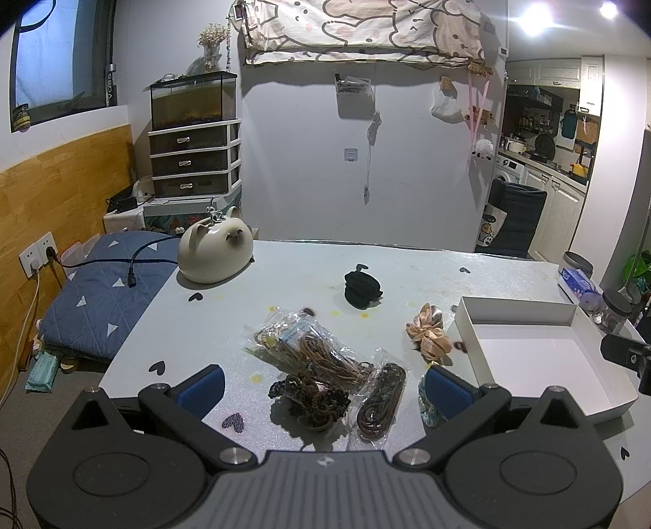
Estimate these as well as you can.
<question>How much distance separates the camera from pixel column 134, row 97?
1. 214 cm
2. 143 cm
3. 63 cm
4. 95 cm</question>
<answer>4. 95 cm</answer>
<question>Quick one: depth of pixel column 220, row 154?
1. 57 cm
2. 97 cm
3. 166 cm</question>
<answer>2. 97 cm</answer>
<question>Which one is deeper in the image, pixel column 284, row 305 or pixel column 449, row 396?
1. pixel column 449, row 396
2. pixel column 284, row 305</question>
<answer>2. pixel column 284, row 305</answer>
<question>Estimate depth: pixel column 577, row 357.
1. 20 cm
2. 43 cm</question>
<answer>2. 43 cm</answer>
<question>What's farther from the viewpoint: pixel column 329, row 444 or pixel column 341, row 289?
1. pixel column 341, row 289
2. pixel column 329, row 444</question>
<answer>1. pixel column 341, row 289</answer>
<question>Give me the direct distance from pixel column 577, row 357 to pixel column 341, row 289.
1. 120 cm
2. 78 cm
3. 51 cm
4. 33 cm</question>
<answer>3. 51 cm</answer>
